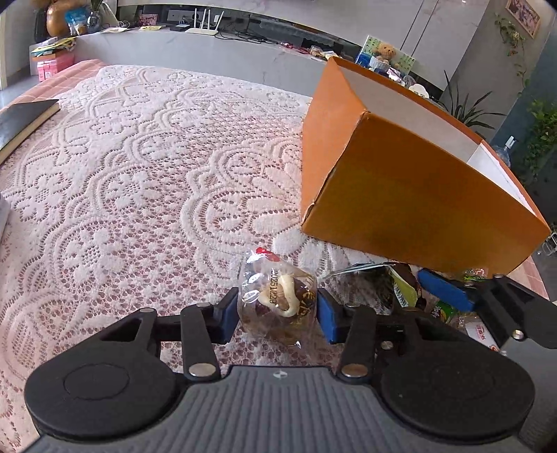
Query: camera to the spot at pixel (157, 90) distance pls
1. 325 mm
2. 466 mm
3. 666 mm
Result: 1
Query: At what distance from the camera does the spot at pixel (204, 190) appear?
1. 399 mm
2. 217 mm
Result: 2
Query: camera to the spot at pixel (274, 58) distance pls
1. 1279 mm
2. 1973 mm
Result: 1
Query: Find the distance between the spot at pixel (407, 194) and the camera.
1. 170 mm
2. 98 mm
Result: 1
Query: Check: the spot at pixel (149, 281) nearer than 300 mm to camera?
1. No
2. Yes
Result: 2
Query: How far is the spot at pixel (149, 422) from where the picture was taken?
1. 41 mm
2. 79 mm
Result: 1
Query: How far does the camera sit from the spot at pixel (363, 197)?
1. 376 mm
2. 793 mm
3. 84 mm
4. 178 mm
Result: 4
